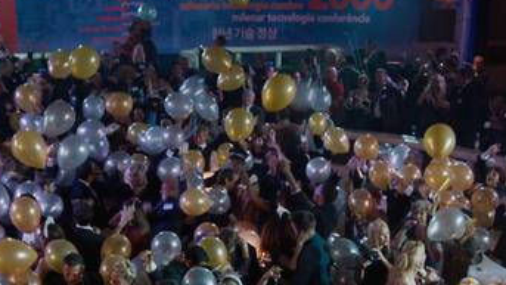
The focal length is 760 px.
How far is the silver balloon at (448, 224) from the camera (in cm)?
519.1
